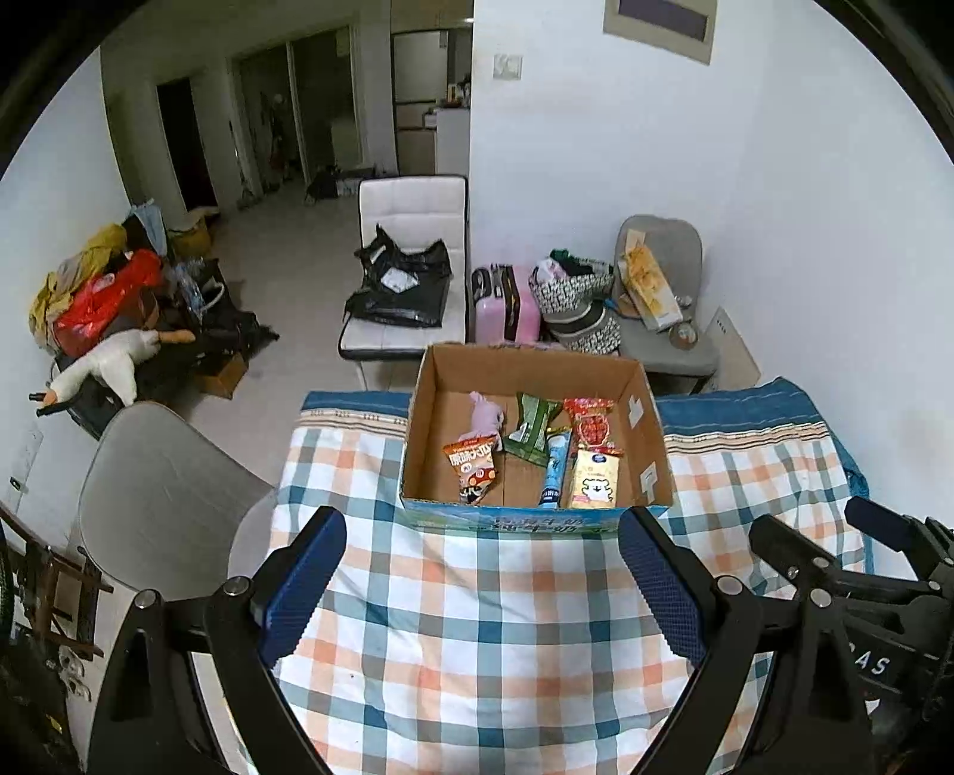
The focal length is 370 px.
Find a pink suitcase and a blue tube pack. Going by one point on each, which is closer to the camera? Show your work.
Pink suitcase: at (505, 307), depth ≈ 116.9 cm
Blue tube pack: at (558, 437), depth ≈ 53.9 cm
Depths: 53.9 < 116.9
Closer to the camera: blue tube pack
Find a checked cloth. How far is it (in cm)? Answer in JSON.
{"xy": [445, 652], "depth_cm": 35.9}
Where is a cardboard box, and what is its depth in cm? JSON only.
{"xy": [452, 369], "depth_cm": 57.0}
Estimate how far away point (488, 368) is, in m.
0.563
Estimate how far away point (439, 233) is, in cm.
120.1
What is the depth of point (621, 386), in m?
0.576
